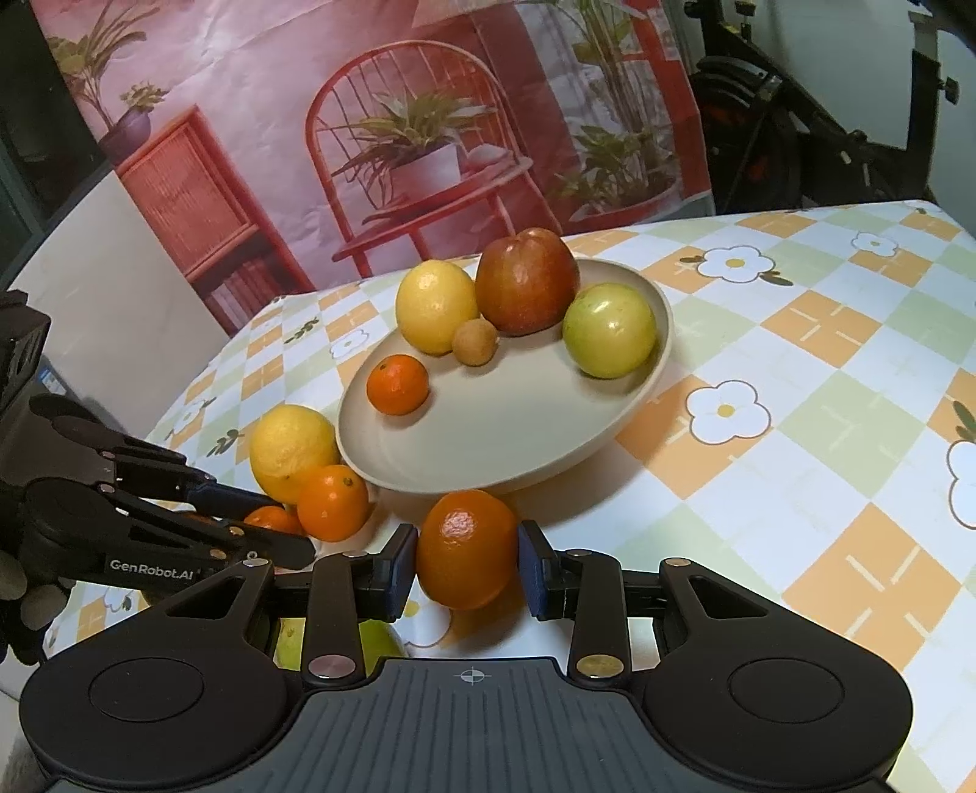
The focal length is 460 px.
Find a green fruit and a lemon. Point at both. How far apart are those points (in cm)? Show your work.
Green fruit: at (608, 326), depth ~ 20.4 cm
Lemon: at (435, 296), depth ~ 27.6 cm
Difference across the image ~ 9.3 cm
Depth difference = 27.6 - 20.4 = 7.2 cm
Straight-line distance = sqrt(difference across the image**2 + depth difference**2) = sqrt(9.3**2 + 7.2**2) = 11.8 cm
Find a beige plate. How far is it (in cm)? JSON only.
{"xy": [503, 425], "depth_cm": 23.5}
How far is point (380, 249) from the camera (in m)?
0.87
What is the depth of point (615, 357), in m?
0.21
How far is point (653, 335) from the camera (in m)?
0.21
